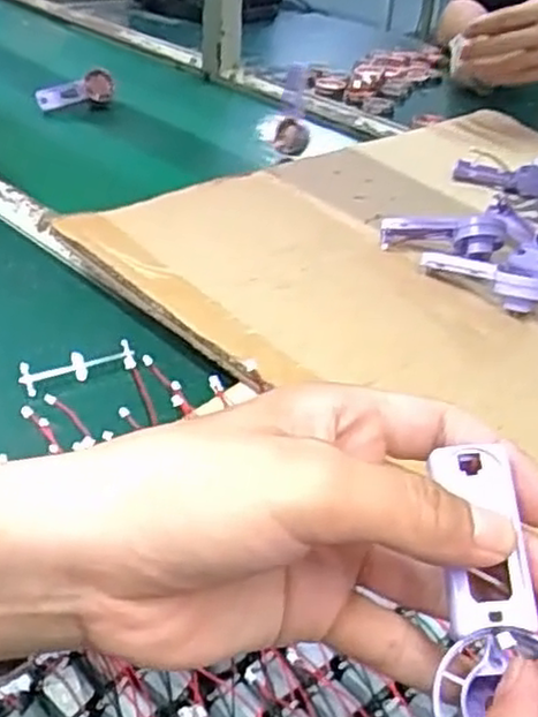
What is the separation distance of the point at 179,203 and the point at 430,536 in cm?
49.6

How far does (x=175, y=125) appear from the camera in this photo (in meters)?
0.986

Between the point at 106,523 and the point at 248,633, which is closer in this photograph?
the point at 106,523

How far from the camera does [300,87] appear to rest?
1.116 metres

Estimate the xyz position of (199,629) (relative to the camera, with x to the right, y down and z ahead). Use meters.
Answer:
(-0.020, 0.077, 0.226)

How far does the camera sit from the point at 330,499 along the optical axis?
19.8 cm

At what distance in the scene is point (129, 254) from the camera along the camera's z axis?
57.5 cm

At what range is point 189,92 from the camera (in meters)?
1.097

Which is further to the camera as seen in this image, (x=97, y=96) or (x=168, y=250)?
(x=97, y=96)

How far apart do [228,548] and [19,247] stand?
51.2cm

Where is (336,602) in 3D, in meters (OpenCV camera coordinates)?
(0.021, 0.075, 0.247)

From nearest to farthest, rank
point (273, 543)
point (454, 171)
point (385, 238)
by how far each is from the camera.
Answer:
1. point (273, 543)
2. point (385, 238)
3. point (454, 171)

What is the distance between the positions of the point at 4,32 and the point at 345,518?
4.253 ft

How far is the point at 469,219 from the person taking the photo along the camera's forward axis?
0.631 metres

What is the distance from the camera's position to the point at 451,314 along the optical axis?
57.4 cm

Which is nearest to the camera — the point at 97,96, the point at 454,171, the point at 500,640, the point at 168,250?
the point at 500,640

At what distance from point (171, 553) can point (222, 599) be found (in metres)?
0.035

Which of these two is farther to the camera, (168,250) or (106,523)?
(168,250)

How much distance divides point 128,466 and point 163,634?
0.156 ft

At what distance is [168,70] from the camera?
1161 mm

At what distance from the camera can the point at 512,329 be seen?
56.2 cm

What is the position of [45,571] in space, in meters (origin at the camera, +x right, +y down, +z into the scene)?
(-0.059, 0.056, 0.211)

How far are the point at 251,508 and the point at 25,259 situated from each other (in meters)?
0.490
